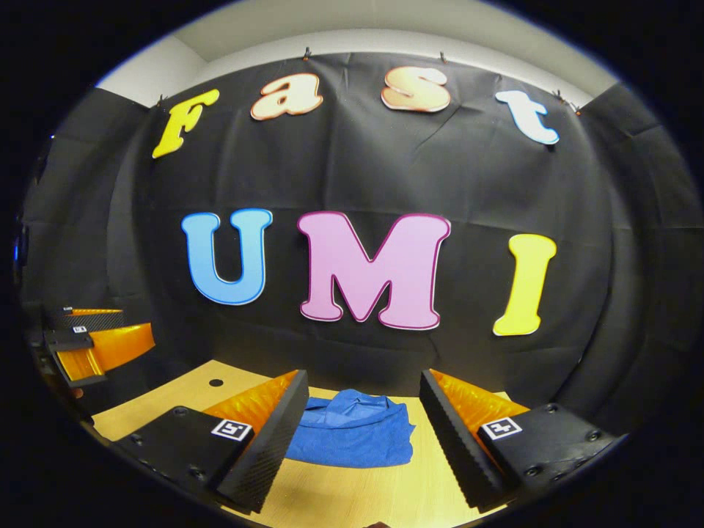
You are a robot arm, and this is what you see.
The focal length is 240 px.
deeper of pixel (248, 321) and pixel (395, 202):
Pixel (248, 321)
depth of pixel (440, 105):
49 cm
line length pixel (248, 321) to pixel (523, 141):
103 cm
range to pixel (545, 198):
46 cm
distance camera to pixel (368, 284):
56 cm
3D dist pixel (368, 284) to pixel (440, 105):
61 cm
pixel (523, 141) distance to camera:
45 cm
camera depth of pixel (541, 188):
45 cm
